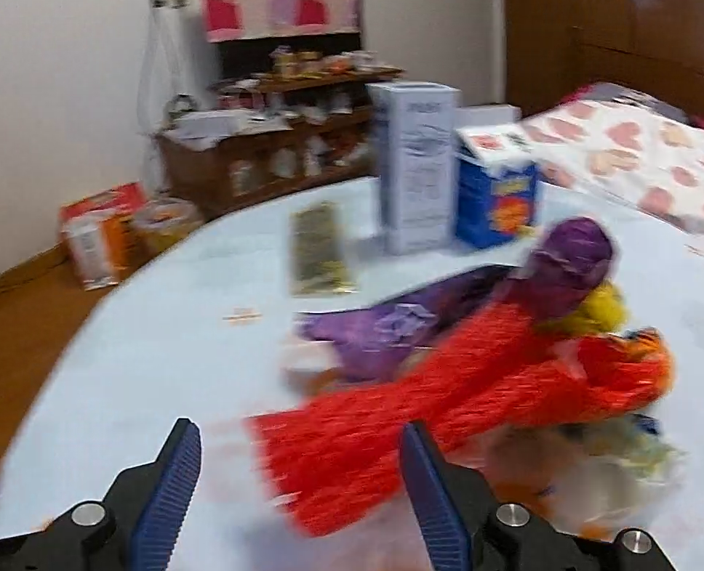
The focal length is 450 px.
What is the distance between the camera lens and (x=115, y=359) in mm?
247

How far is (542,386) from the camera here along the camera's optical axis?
0.145 m

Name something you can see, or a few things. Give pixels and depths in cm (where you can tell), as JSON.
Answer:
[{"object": "red crinkled wrapper", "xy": [444, 414], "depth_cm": 14.2}, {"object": "purple wrapper", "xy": [568, 261], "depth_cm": 15.6}, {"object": "clear plastic bag", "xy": [612, 479]}]

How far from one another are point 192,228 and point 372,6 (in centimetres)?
197.8

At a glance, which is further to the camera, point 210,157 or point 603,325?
point 210,157

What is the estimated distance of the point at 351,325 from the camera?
210 millimetres

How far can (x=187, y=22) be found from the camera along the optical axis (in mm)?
1722

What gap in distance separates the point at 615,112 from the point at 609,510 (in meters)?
1.294

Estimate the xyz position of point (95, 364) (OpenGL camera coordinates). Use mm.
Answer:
(-158, -48, -243)

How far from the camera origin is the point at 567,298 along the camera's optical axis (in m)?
0.159

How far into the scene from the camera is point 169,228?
58.73 inches

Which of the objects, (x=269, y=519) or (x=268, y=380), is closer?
(x=269, y=519)

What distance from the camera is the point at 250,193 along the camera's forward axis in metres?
1.812

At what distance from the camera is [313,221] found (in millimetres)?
376

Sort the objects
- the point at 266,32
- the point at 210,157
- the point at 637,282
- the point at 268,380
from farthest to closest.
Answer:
the point at 266,32
the point at 210,157
the point at 637,282
the point at 268,380

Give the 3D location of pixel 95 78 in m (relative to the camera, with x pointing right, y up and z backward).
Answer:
(-1.047, 0.909, -1.527)

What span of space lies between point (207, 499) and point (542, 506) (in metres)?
0.145

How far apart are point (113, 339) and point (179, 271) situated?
0.288 feet
